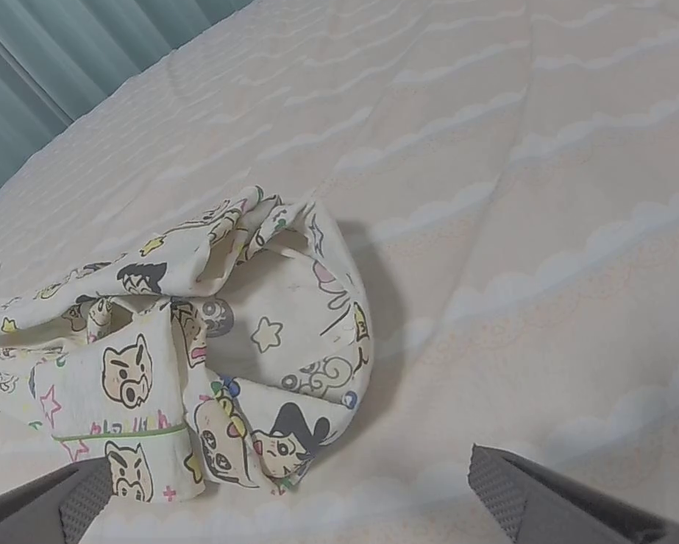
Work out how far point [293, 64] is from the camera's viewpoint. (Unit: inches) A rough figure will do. 19 inches.
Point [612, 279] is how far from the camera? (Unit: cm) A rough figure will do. 17 centimeters from the camera.
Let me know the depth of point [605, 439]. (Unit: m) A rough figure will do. Roughly 0.13 meters.
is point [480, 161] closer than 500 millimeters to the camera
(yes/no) Yes.
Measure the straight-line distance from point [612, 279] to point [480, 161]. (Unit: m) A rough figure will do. I'd say 0.11 meters.
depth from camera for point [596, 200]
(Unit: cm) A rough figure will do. About 19 centimeters.
